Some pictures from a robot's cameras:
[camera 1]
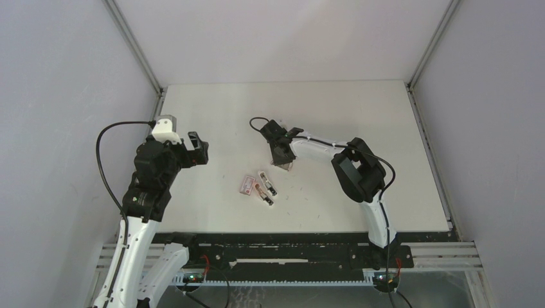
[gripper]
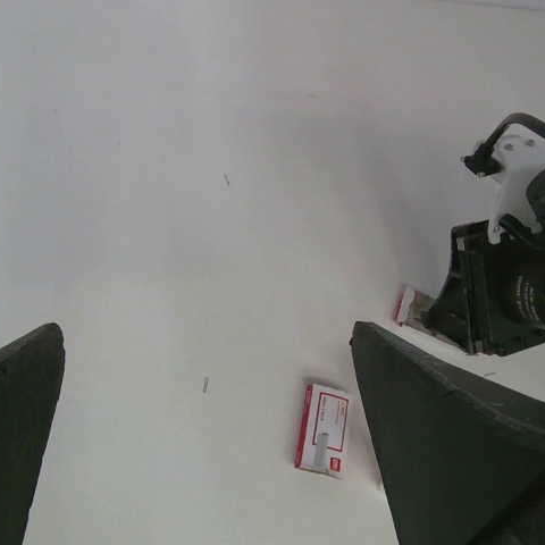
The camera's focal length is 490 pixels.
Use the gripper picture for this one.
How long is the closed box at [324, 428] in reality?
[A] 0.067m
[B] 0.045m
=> A
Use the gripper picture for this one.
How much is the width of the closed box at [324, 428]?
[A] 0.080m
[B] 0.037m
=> B
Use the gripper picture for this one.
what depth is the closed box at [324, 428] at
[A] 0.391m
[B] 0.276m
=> A
